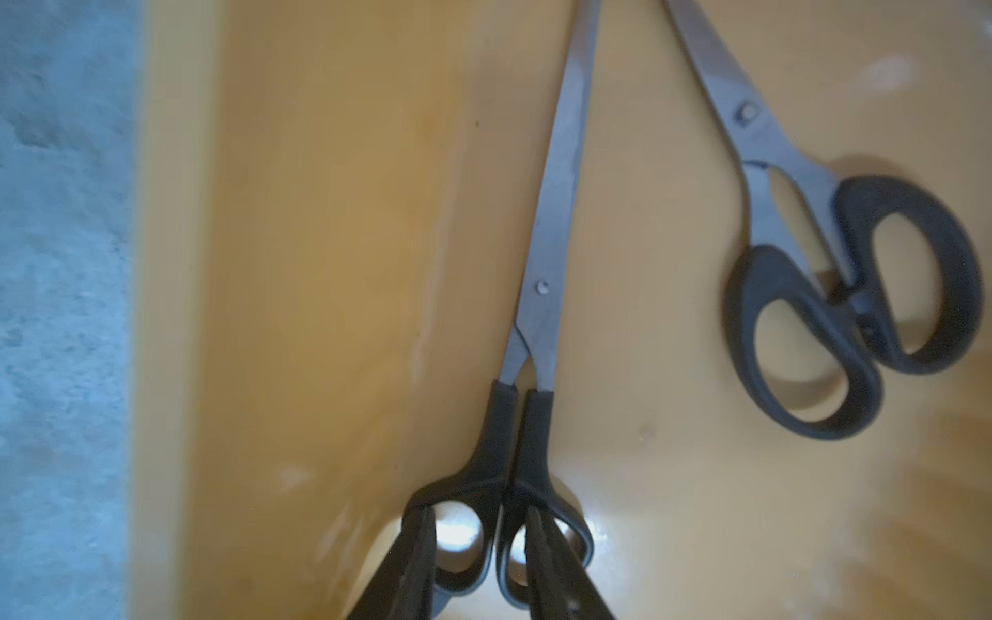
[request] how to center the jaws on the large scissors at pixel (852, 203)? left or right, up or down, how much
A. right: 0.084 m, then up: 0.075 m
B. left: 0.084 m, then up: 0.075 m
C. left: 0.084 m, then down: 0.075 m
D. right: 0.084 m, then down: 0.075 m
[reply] A.
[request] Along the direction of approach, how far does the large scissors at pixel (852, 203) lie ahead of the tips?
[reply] 0.020 m
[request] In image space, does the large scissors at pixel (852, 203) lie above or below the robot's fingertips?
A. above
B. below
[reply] A.
